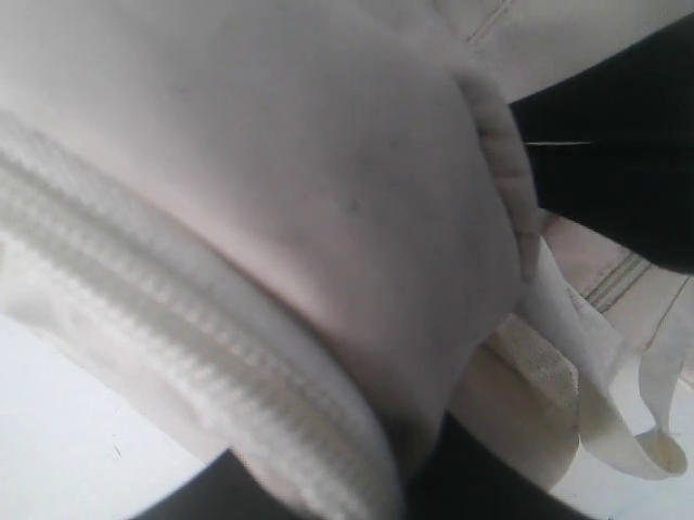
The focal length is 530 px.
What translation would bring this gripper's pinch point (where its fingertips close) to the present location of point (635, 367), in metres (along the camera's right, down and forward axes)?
(0.111, 0.019, 0.090)

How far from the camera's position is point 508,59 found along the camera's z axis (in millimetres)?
189

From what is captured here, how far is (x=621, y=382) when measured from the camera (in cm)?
20.9

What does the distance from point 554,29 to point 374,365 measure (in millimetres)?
168

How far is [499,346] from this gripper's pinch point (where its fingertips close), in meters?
0.09

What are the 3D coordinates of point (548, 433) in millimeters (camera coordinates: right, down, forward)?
(73, 72, 195)

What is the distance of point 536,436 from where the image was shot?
19.3 centimetres

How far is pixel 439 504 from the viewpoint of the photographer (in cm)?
6.1

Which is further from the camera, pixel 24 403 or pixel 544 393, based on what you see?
pixel 24 403

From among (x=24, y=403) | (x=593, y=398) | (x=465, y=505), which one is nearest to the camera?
(x=465, y=505)

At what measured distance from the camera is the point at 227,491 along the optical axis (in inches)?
2.52

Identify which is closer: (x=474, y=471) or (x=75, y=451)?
(x=474, y=471)

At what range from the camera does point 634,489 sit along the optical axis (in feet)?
0.85

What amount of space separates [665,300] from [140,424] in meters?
0.23

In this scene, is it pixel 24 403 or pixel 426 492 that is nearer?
pixel 426 492

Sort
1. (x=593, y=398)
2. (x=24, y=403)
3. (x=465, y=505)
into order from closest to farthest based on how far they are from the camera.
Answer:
(x=465, y=505) → (x=593, y=398) → (x=24, y=403)

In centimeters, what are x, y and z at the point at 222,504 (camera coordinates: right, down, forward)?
(-1.4, 3.0, 6.1)

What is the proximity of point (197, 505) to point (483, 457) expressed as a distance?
0.124 feet

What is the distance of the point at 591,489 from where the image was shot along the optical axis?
0.26 metres

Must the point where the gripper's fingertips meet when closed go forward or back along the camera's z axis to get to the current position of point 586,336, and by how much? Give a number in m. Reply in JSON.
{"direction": "forward", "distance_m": 0.075}

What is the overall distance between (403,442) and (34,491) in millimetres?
233

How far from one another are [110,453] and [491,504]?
22.7 cm

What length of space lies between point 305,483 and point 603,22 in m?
0.20

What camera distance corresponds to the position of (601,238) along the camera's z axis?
19.6 cm

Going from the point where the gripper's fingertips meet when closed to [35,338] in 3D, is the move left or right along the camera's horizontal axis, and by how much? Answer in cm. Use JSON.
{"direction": "left", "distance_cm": 13.9}

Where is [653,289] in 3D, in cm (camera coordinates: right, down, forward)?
(11.5, 2.0, 20.1)

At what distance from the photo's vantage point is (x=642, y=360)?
20.9 cm
